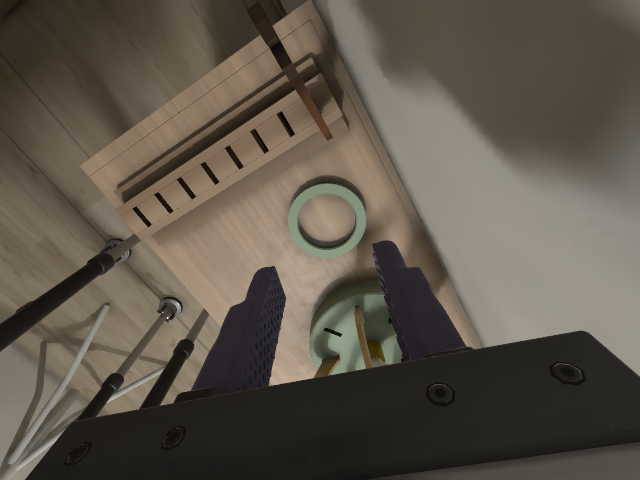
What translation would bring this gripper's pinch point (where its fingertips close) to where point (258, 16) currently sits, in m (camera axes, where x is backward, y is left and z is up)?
(0.028, 0.028, 0.106)

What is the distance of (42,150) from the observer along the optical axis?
1.083 m

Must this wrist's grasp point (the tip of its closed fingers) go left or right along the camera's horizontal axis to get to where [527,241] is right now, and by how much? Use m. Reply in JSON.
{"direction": "right", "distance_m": 0.086}

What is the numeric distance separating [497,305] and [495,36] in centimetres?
22.2

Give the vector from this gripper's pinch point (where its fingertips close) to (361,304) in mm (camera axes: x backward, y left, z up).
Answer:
(-285, -55, -76)

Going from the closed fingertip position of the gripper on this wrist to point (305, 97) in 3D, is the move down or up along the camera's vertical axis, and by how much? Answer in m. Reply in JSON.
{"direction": "up", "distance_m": 0.106}

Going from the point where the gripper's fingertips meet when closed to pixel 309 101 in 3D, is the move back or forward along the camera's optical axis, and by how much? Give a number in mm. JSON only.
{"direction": "forward", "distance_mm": 50}

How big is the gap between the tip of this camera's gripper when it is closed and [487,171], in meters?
0.085

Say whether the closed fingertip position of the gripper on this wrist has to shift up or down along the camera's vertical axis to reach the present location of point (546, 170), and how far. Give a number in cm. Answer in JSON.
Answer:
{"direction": "up", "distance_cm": 3.7}

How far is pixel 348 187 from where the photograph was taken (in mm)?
408

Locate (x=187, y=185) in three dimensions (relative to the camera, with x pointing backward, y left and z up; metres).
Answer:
(-0.388, 0.166, 0.068)

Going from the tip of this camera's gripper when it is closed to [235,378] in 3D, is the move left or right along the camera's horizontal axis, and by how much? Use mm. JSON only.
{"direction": "left", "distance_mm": 28}

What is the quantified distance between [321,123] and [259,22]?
0.110 metres

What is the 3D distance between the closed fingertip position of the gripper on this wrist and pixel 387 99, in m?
0.165

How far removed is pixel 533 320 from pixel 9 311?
1898mm

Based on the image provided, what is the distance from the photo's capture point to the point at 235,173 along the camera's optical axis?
0.369 m

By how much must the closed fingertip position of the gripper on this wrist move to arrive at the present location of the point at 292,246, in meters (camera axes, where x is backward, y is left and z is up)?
(-0.289, 0.043, 0.006)

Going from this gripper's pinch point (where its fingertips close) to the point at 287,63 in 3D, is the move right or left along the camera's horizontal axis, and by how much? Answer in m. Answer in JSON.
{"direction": "left", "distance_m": 0.019}

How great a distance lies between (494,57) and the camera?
8.9cm

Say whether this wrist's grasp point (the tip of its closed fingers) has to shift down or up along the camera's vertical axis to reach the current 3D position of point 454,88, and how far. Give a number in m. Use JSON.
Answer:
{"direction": "up", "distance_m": 0.076}
